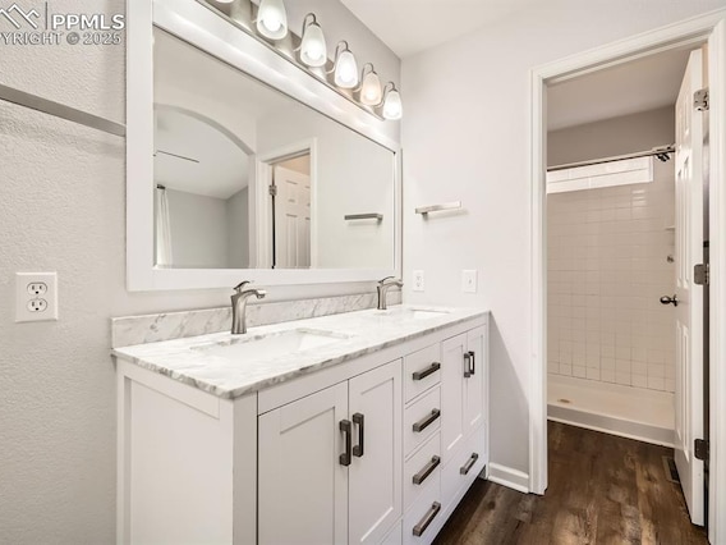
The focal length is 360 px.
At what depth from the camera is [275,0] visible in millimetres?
1311

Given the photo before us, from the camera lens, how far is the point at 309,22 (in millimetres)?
1492

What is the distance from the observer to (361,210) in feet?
6.44

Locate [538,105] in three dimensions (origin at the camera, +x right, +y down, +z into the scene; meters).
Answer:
(0.84, -0.79, 1.69)

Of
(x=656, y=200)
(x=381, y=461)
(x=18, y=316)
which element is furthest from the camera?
(x=656, y=200)

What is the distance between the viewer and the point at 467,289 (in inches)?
75.5

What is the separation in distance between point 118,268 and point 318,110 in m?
1.07

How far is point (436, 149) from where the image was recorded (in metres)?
2.04

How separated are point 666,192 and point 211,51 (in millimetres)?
3230

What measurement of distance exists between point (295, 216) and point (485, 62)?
130cm

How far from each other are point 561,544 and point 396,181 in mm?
1870

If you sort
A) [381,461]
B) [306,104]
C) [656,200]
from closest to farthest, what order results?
[381,461] < [306,104] < [656,200]

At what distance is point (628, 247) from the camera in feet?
9.52

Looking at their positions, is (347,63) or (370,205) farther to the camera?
(370,205)

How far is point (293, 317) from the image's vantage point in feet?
4.95

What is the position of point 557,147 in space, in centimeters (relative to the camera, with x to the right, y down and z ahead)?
(176, -113, 321)

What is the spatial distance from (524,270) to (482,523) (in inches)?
44.2

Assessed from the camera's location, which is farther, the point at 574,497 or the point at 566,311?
the point at 566,311

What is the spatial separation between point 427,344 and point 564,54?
1498mm

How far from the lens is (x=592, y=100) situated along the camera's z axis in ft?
8.56

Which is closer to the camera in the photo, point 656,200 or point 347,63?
point 347,63

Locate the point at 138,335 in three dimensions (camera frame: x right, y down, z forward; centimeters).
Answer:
(-63, 18, 104)

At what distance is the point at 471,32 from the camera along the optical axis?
1916 mm
